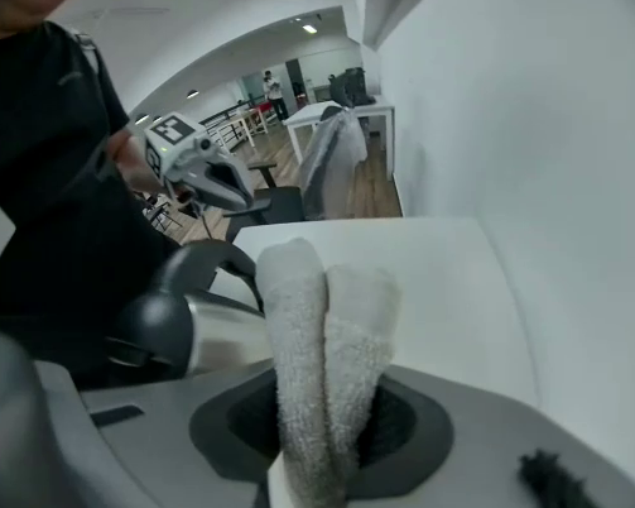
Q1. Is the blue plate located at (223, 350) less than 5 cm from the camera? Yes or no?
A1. I don't see the blue plate anywhere in the frame.

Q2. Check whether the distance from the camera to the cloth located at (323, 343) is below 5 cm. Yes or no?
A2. no

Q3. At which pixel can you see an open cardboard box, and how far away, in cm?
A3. The camera can't see the open cardboard box from here.

